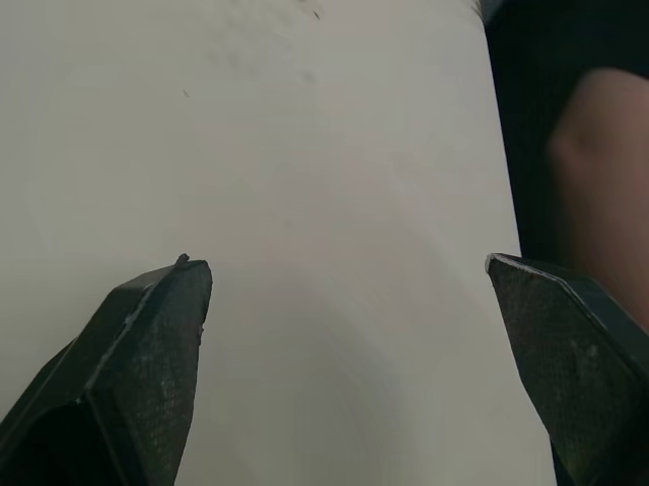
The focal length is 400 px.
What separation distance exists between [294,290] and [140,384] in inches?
2.48

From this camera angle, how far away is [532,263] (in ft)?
0.27

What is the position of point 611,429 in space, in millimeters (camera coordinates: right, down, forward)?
(42, 27, 59)

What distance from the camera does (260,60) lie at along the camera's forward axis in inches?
6.93

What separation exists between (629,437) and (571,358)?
0.01 meters

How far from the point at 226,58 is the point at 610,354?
16.7cm

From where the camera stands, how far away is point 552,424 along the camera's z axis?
0.243 ft

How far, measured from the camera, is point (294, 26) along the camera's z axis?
0.656 feet

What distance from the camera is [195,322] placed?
8.5 cm

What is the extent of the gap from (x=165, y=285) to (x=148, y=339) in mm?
13

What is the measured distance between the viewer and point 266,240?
4.97 inches

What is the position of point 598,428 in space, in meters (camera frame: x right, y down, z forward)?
(0.042, 0.028, 0.062)

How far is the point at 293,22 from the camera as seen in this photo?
0.20 metres

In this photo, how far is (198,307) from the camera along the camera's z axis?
0.287ft

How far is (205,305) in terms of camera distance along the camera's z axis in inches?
3.57

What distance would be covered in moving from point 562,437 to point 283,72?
0.550 feet

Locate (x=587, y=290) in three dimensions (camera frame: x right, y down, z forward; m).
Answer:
(0.044, 0.007, 0.067)

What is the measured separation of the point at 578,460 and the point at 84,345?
8.1cm
